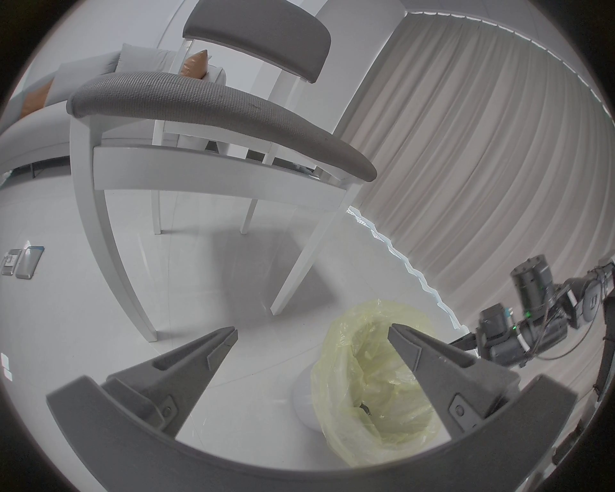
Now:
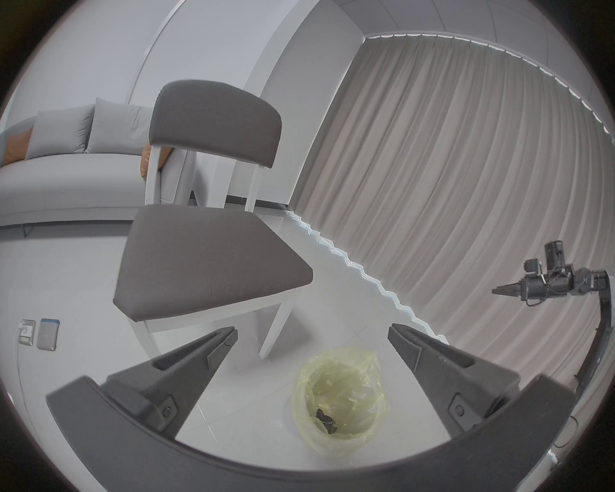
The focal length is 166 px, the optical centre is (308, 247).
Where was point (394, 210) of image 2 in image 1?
[431, 182]
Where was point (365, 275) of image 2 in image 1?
[393, 250]
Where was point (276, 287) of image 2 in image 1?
[332, 149]
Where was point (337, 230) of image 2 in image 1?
[366, 199]
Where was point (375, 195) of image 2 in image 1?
[412, 164]
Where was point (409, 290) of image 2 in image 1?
[438, 271]
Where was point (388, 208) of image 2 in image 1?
[426, 179]
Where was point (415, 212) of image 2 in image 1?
[455, 186]
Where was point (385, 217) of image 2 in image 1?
[421, 189]
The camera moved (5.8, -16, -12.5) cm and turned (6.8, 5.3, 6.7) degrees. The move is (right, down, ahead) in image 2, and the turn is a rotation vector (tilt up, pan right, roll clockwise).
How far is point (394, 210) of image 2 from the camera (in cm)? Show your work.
Same point in image 1: (431, 182)
Lens distortion: too large to triangulate
Depth by eye ~ 136.8 cm
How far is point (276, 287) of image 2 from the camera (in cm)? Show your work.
Same point in image 1: (332, 149)
Lens distortion: too large to triangulate
Depth by eye ~ 29.9 cm
